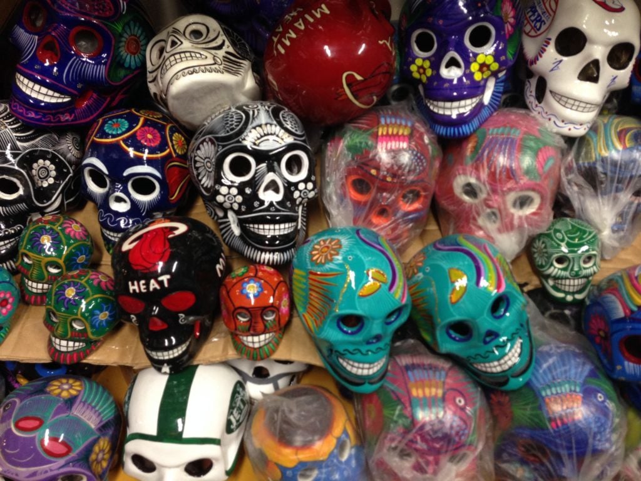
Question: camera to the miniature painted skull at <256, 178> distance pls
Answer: 69.0 centimetres.

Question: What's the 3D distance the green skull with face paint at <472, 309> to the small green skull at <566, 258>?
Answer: 15.9 centimetres.

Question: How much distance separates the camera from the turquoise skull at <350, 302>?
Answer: 63.2 centimetres.

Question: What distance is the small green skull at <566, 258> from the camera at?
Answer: 74.2 centimetres.

